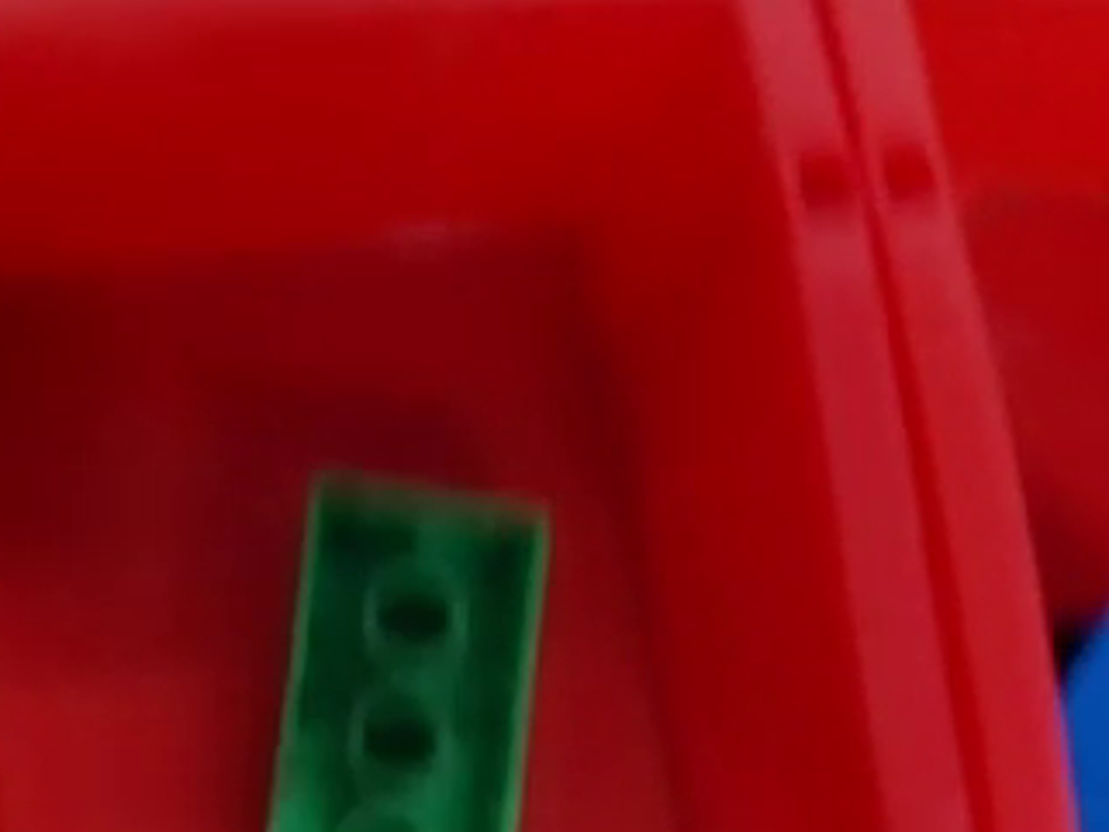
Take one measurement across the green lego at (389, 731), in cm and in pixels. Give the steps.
Physical size ≈ 3.1 cm
Edges: (284, 719), (524, 747)
Apparent size = √((524 - 284)² + (747 - 719)²) = 242 px
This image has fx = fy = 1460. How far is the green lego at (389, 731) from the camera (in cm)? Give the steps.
Distance from the camera = focal length · physical size / apparent size = 1460 · 3.1 / 242 = 18.7 cm
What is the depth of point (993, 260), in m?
0.239
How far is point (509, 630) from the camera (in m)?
0.186
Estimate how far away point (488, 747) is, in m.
0.183
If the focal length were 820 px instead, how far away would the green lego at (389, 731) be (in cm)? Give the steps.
Distance from the camera = focal length · physical size / apparent size = 820 · 3.1 / 242 = 10.5 cm
